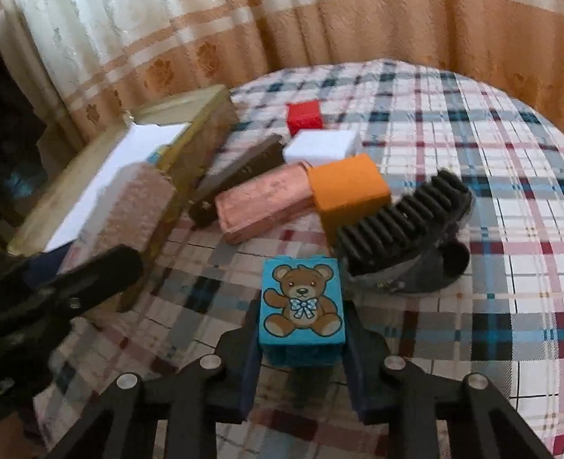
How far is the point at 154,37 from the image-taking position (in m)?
0.53

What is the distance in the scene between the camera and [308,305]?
4.00 inches

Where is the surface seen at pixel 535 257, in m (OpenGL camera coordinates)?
(0.138, -0.014, -0.107)

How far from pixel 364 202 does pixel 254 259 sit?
0.08 meters

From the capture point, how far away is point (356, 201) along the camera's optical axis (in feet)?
0.43

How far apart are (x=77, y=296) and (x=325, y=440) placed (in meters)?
0.11

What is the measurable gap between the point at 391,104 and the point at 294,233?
193 millimetres

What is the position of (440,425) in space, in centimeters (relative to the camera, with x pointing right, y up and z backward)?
(6.1, -7.7, -7.8)

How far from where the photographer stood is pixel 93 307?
93 mm

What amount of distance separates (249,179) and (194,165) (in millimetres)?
71

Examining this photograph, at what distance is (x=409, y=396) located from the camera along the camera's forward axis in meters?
0.06

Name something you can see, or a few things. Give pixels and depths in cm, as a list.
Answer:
- black comb [407,217]: 11.4 cm
- orange cube [348,186]: 13.9 cm
- plaid tablecloth [503,204]: 13.9 cm
- teddy-bear block [302,304]: 10.2 cm

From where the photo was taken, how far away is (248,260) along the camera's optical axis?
0.18 m

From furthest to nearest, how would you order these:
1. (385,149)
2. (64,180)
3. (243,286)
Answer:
(64,180)
(385,149)
(243,286)

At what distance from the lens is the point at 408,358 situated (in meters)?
0.11

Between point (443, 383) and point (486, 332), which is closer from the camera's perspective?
point (443, 383)

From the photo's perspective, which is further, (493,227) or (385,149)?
(385,149)

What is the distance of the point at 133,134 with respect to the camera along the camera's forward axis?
0.38m
